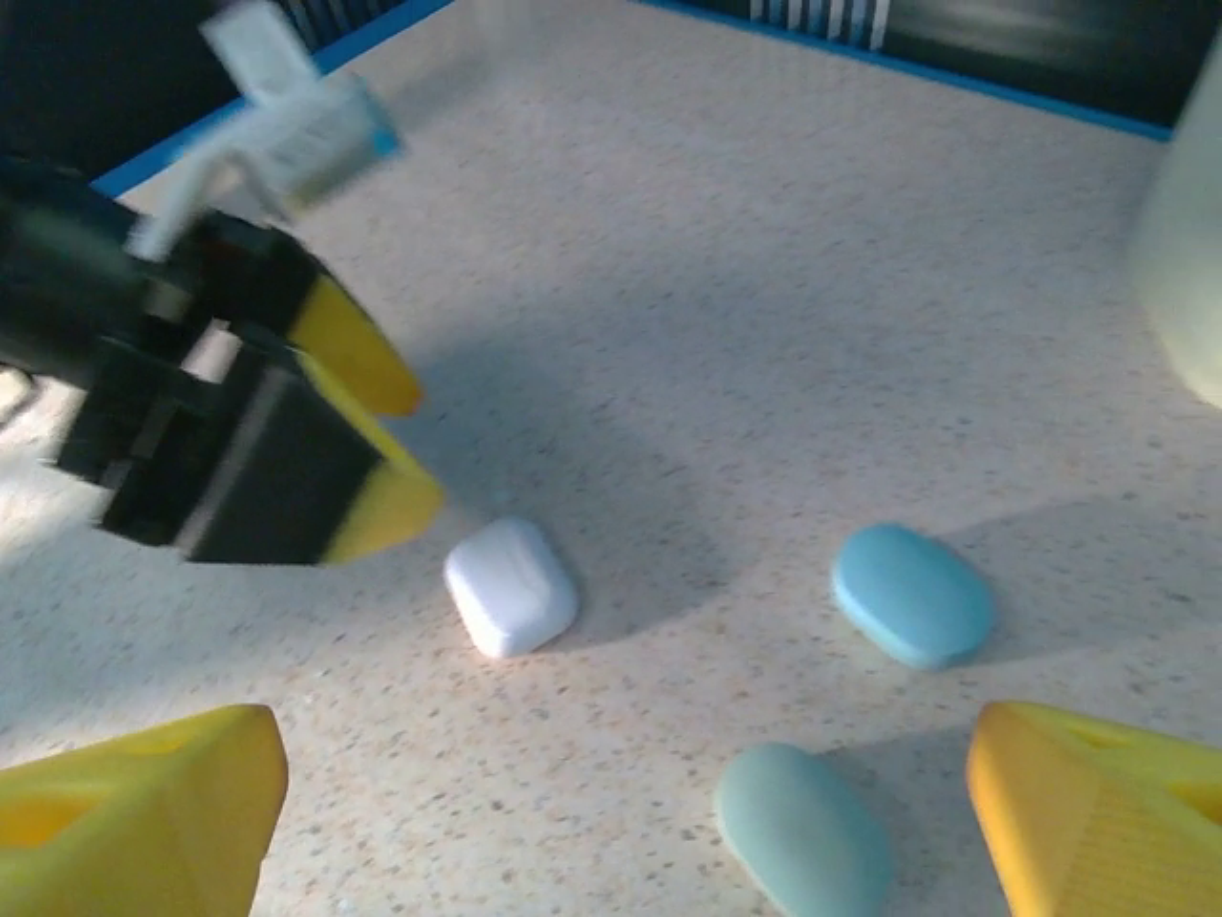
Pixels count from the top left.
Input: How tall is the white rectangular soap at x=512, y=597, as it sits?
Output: About 2.1 centimeters.
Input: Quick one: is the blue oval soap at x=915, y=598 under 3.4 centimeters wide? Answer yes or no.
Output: No.
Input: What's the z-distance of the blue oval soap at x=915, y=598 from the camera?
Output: About 27.2 centimeters.
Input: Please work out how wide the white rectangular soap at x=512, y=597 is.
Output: About 4.5 centimeters.
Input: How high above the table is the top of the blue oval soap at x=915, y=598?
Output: About 2.6 centimeters.
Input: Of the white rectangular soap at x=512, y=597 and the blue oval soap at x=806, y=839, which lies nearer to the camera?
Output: The blue oval soap.
